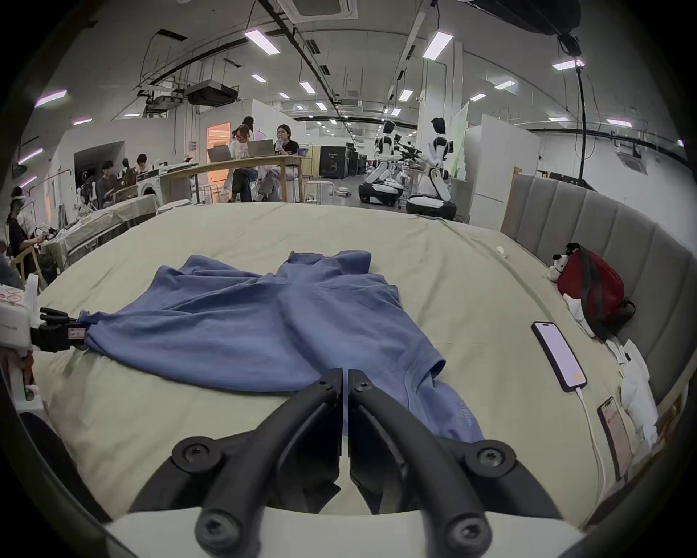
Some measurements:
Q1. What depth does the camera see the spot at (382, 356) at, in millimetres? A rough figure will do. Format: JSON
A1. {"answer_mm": 197}

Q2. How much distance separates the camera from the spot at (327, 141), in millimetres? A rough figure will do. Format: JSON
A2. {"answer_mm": 6929}

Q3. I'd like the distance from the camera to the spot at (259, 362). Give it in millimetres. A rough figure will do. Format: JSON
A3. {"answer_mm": 211}

